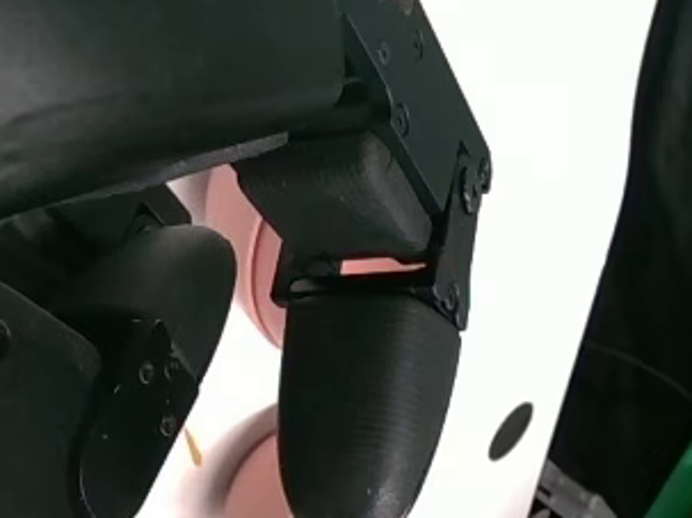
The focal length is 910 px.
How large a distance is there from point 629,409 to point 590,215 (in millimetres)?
541

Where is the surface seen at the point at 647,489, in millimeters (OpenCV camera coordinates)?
(391, 300, 1145)

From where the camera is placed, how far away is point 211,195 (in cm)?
35.9

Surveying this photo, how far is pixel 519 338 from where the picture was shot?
0.669 m

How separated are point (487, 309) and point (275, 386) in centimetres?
19.6

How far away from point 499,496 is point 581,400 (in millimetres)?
400

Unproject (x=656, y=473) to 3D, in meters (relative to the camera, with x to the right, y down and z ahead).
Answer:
(0.397, 0.274, 1.128)

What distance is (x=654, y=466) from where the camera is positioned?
1123mm

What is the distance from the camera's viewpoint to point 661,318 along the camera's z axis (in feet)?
3.424

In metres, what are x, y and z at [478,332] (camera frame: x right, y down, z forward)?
(0.090, 0.051, 0.615)

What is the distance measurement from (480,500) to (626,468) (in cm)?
45.5

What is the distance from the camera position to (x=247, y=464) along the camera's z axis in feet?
1.520

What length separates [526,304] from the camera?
65.1cm

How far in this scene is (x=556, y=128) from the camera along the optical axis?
1.838 feet

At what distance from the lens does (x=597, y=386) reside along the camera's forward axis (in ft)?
3.743

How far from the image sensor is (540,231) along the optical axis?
0.612 meters
